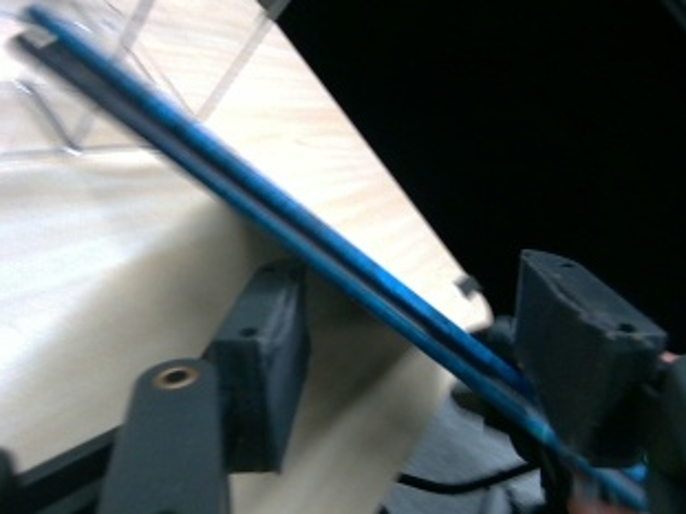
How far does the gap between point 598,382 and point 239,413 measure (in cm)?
5.6

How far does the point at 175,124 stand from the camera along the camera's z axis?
0.519ft

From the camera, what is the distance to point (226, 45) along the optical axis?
45.8 centimetres

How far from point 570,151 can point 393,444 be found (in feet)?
2.17

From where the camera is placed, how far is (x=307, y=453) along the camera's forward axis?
0.27 meters

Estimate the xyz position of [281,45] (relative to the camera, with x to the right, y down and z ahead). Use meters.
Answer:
(-0.069, -0.241, 0.548)

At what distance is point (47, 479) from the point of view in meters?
0.06

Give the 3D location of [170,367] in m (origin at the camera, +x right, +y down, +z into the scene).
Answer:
(-0.024, 0.016, 0.070)

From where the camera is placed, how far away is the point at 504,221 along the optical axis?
86.8 centimetres

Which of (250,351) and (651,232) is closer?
(250,351)

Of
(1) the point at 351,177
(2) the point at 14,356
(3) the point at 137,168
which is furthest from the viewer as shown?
(1) the point at 351,177

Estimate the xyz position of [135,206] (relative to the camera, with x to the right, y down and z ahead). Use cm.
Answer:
(-11.9, -2.9, 28.4)

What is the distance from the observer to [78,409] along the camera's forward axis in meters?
0.21

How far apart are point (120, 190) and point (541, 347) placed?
0.853 ft

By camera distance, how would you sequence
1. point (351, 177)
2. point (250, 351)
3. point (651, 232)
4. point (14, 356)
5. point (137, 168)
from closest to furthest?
point (250, 351), point (14, 356), point (137, 168), point (351, 177), point (651, 232)

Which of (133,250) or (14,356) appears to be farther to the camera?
(133,250)

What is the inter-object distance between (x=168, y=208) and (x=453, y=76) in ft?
2.21

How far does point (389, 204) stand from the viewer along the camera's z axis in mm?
517

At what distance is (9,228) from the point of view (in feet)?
0.75

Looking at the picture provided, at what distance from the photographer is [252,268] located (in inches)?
12.65

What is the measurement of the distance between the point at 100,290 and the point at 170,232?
0.197 ft

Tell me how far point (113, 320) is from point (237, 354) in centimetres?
19.3
